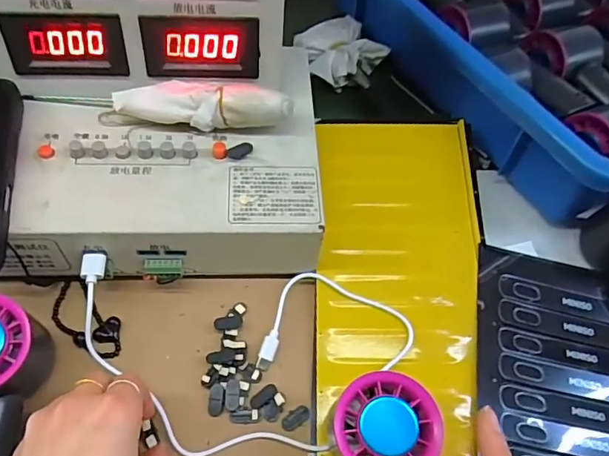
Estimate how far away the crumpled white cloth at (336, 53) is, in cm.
48.6
